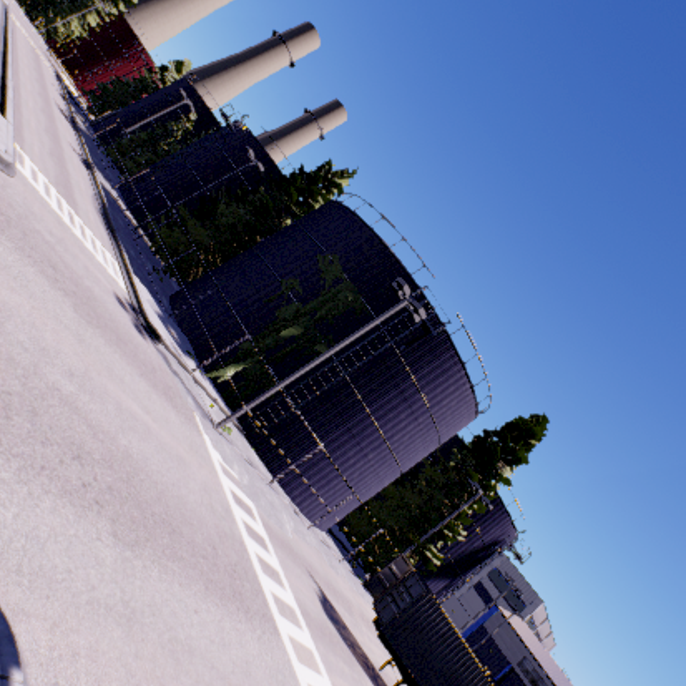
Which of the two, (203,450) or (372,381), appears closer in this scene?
(203,450)

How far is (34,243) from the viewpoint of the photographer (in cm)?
1594

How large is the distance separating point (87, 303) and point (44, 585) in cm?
1143

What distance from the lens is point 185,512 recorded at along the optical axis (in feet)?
45.8

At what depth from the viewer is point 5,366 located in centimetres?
1005

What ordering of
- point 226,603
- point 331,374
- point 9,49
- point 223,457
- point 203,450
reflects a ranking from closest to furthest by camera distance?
point 226,603 → point 203,450 → point 223,457 → point 331,374 → point 9,49

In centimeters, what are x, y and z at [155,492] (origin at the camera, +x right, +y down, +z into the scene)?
(-422, 336, 1293)

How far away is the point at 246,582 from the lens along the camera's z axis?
15.1 m

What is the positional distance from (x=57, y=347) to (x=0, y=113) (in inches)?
599

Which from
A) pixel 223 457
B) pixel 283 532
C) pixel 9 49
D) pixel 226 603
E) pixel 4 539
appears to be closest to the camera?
pixel 4 539

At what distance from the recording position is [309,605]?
19997 mm

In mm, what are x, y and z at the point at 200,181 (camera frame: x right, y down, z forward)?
(-11855, -13790, 45364)

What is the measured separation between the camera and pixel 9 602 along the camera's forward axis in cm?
675

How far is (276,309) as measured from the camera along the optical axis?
29773 mm

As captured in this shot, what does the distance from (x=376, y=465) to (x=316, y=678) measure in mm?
16543

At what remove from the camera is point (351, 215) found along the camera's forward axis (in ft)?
106

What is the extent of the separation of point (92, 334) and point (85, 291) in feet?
9.22

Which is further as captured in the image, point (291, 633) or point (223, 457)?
point (223, 457)

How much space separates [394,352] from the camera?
29463 mm

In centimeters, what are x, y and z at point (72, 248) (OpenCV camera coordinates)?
(-952, -347, 1973)

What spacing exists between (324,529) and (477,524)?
16481 mm

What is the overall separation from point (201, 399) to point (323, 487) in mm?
9937

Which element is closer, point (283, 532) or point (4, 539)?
point (4, 539)
